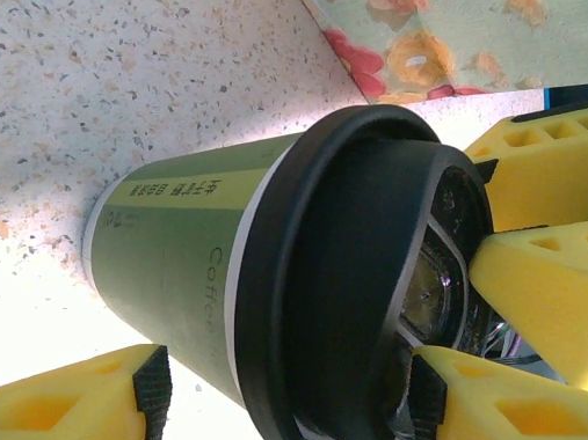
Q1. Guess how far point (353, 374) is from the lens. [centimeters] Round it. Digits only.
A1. 8

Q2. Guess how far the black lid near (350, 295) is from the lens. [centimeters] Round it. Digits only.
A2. 8

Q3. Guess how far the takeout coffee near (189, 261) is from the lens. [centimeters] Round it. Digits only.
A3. 11

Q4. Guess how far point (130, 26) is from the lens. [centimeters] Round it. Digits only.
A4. 17

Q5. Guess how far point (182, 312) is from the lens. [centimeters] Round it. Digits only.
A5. 11

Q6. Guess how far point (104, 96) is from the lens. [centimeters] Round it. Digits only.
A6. 16

